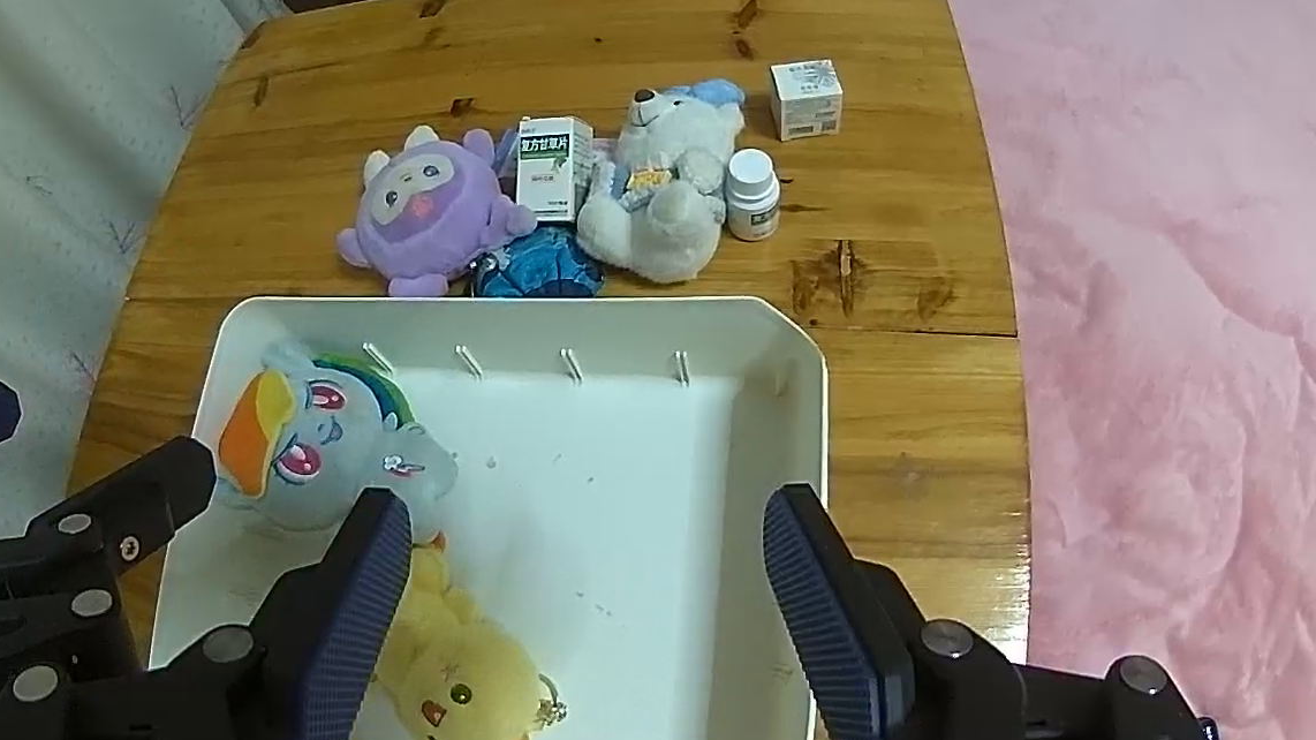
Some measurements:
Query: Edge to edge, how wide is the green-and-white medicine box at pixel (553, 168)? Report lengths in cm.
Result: roughly 4.4 cm
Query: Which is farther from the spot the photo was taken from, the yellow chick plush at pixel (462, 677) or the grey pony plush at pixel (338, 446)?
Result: That would be the grey pony plush.
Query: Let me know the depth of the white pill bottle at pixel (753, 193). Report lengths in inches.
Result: Around 14.6 in.
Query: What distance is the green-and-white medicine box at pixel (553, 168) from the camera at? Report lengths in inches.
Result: Estimated at 15.6 in.
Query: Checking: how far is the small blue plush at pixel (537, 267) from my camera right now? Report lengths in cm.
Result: I'd say 39.3 cm.
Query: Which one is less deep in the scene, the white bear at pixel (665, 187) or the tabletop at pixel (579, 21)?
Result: Should be the white bear.
